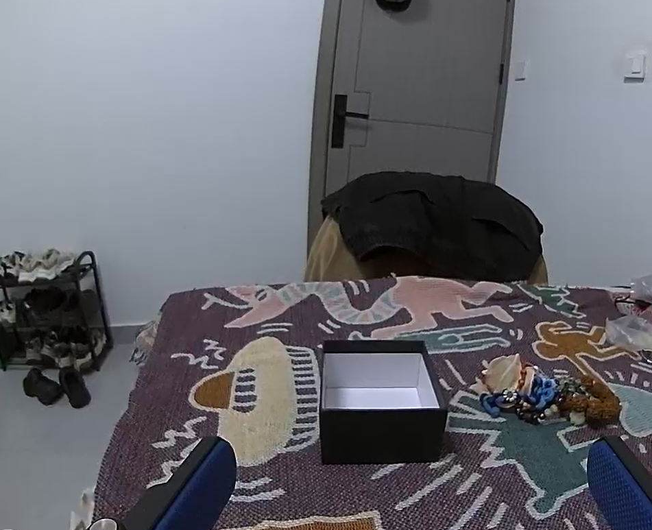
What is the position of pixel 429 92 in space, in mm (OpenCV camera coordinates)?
(435, -796, 1769)

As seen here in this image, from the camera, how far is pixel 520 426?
0.368 m

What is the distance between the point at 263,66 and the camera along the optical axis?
65.22 inches

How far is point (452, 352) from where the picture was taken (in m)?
0.509

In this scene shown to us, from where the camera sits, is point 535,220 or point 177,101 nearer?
point 535,220

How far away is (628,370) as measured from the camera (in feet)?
1.481

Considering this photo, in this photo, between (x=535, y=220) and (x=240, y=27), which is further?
(x=240, y=27)

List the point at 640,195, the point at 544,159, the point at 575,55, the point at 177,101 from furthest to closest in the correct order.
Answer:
1. the point at 177,101
2. the point at 544,159
3. the point at 575,55
4. the point at 640,195

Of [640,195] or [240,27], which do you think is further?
[240,27]

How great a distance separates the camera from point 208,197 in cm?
181.0

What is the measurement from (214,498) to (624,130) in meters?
1.463

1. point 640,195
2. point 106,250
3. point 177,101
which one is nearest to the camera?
point 640,195

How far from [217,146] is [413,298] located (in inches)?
54.33

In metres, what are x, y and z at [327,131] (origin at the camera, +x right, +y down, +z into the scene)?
(-0.010, -0.577, 1.780)

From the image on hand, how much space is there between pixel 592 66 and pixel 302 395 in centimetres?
149.2

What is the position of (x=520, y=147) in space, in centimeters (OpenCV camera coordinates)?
(84.4, -55.1, 170.9)

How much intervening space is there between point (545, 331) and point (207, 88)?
64.09 inches

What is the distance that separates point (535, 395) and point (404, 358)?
14.7 centimetres

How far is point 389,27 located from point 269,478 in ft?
6.023

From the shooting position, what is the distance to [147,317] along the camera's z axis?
194.4cm

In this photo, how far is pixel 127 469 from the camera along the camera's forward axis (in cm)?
30.3

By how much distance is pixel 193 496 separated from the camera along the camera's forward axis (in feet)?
0.276

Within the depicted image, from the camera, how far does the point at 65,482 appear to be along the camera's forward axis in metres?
1.103
